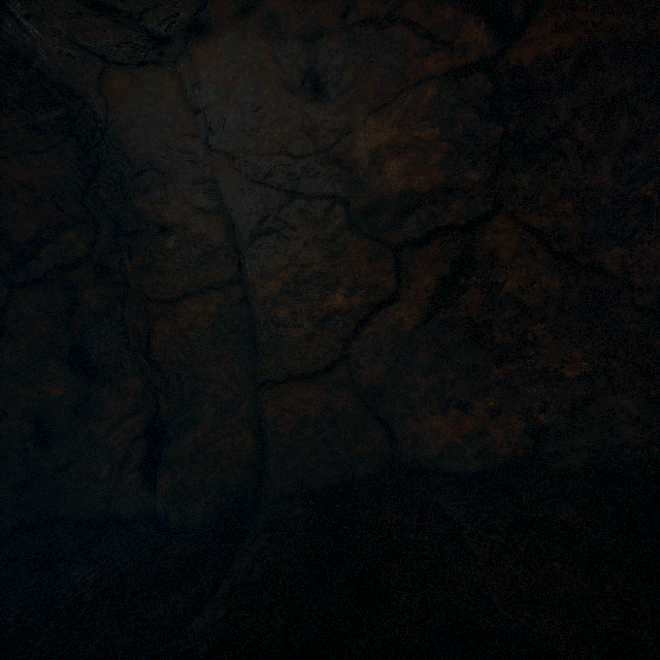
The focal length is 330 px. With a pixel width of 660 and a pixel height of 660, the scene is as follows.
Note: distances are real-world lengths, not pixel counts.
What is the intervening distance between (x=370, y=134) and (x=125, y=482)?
15.9 ft

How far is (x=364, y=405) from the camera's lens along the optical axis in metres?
3.48

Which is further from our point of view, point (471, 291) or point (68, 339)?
point (68, 339)

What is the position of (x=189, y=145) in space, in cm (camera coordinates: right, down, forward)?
(-159, -208, 373)

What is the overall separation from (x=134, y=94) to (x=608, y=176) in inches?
198

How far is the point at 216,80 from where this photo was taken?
336 cm

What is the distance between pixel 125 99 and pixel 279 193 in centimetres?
181

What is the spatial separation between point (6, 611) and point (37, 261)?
3768 mm

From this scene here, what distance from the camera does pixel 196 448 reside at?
3586 millimetres

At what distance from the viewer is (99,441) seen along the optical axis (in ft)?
13.6

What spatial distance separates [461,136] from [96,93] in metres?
3.84

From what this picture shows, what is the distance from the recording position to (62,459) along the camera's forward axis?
13.4 ft

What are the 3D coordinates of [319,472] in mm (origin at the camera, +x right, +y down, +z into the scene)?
(-102, 1349, 3117)

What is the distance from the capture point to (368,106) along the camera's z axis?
346 cm

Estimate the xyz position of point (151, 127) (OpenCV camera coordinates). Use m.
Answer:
(-1.95, -2.21, 3.60)

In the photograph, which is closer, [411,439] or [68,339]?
[411,439]

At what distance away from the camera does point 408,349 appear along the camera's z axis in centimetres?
365

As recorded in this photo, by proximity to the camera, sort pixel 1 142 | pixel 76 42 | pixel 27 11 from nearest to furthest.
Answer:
pixel 27 11
pixel 76 42
pixel 1 142

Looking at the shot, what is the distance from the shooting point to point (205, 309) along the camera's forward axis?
13.0ft

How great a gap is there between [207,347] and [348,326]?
1.70m

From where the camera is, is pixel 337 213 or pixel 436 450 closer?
pixel 436 450

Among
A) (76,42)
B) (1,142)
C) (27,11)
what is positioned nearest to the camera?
(27,11)

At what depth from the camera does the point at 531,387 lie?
3254 mm
